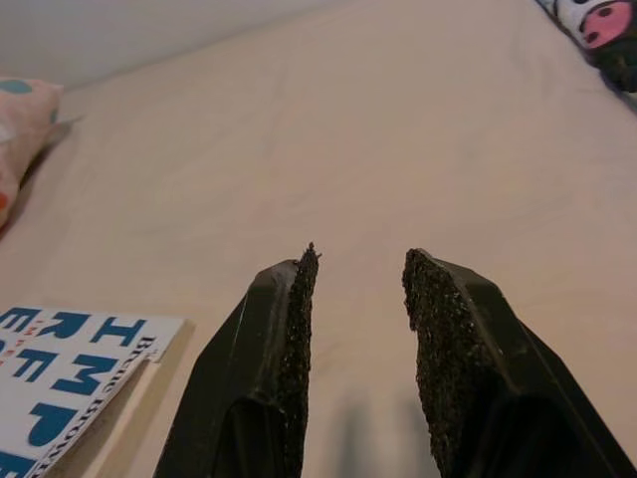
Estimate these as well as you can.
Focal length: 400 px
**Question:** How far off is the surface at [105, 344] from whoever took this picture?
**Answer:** 11.6 inches

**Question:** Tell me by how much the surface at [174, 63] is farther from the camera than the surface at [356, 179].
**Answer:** 17.7 inches

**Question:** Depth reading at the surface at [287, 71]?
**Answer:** 23.1 inches

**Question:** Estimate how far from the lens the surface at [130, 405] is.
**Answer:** 10.0 inches

